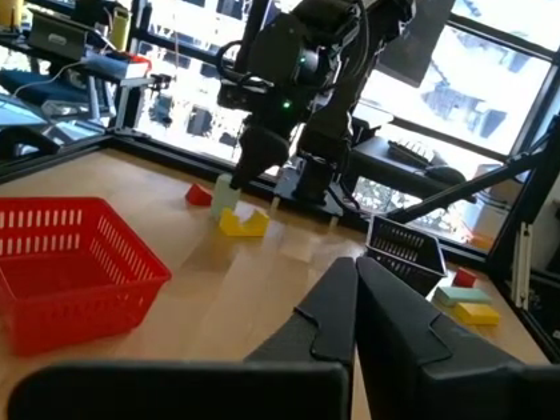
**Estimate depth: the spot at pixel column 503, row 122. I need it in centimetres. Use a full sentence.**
From the viewpoint of this photo, the spot at pixel column 503, row 122 is 330.9 cm away.

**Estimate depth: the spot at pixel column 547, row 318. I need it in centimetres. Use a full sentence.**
From the viewpoint of this photo, the spot at pixel column 547, row 318 is 75.8 cm away.

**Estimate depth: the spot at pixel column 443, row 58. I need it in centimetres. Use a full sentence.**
From the viewpoint of this photo, the spot at pixel column 443, row 58 is 321.6 cm away.

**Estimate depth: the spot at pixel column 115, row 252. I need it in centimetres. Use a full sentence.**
From the viewpoint of this photo, the spot at pixel column 115, row 252 is 42.4 cm away.

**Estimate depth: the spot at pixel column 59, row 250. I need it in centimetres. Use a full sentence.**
From the viewpoint of this photo, the spot at pixel column 59, row 250 is 43.4 cm away.

